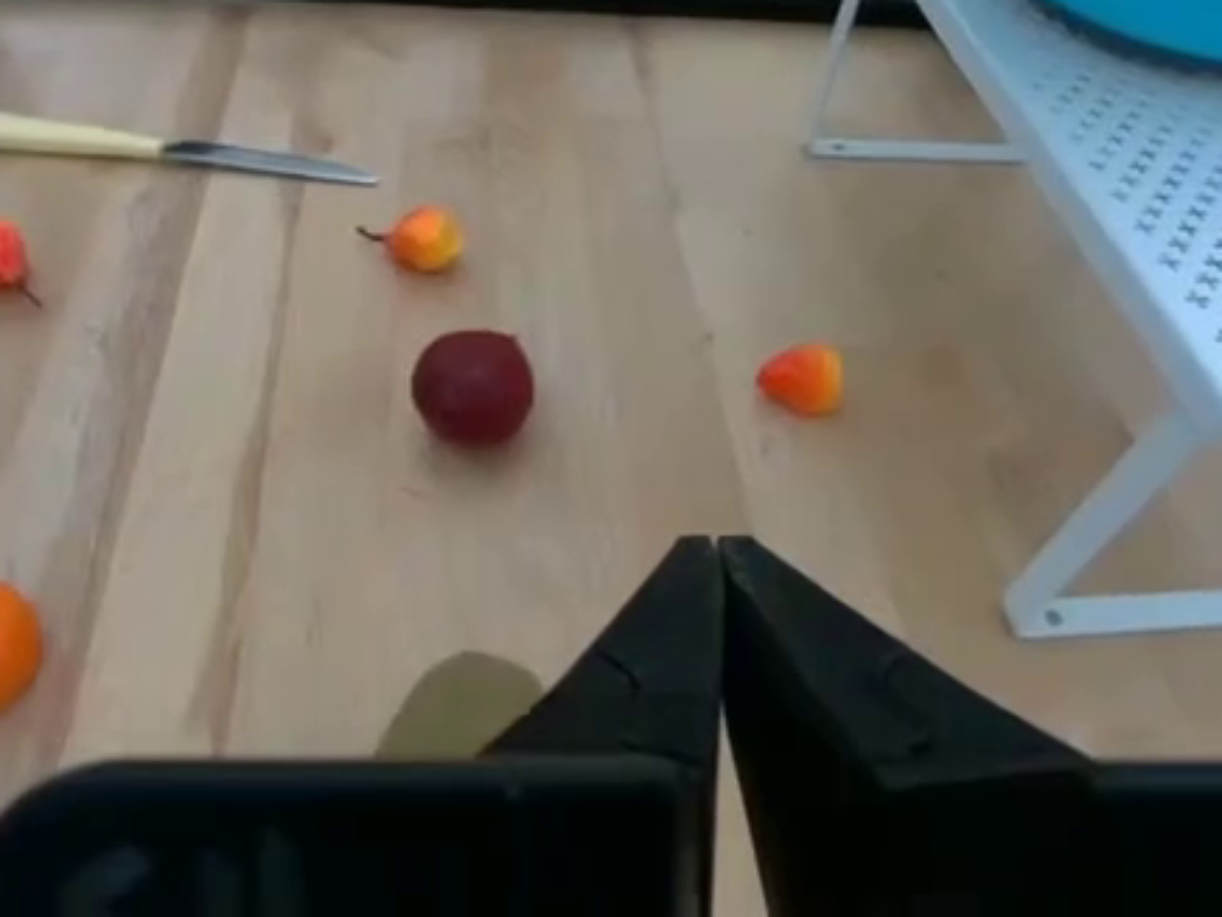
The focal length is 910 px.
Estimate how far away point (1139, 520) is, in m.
0.378
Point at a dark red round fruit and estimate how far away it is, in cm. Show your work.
Pixel: (472, 371)
Endpoints: (413, 388), (531, 388)
Span in pixels = 531 - 413 = 118 px
Actual span ≈ 4.5 cm
Distance from the camera = focal length · actual span / span in pixels = 910 · 4.5 / 118 = 34.7 cm
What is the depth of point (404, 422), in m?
0.369
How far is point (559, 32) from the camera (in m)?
0.588
